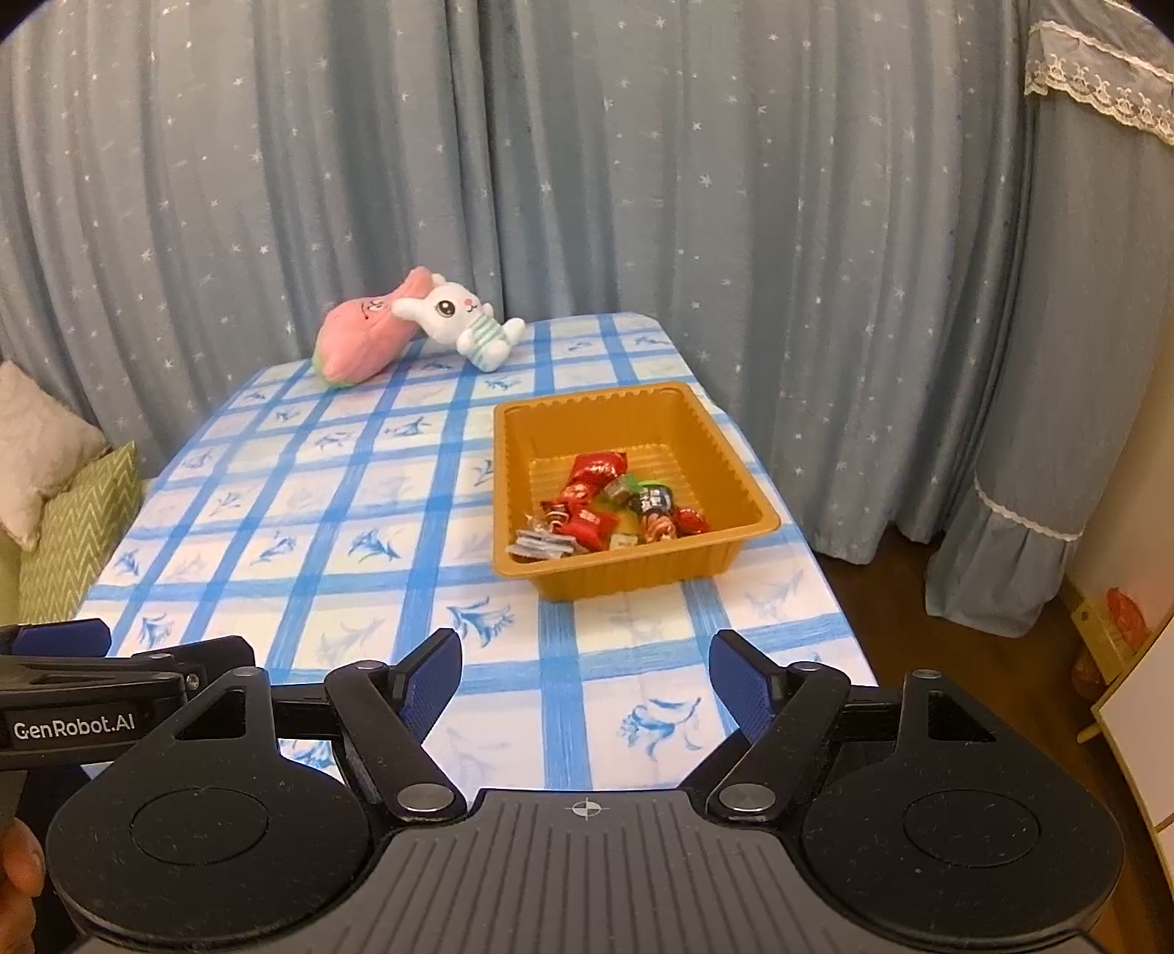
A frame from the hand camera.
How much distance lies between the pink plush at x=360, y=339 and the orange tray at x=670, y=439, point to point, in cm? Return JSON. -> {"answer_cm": 48.8}
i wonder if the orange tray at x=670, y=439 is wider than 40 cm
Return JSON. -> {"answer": false}
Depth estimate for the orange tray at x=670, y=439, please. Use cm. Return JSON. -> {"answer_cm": 60.2}
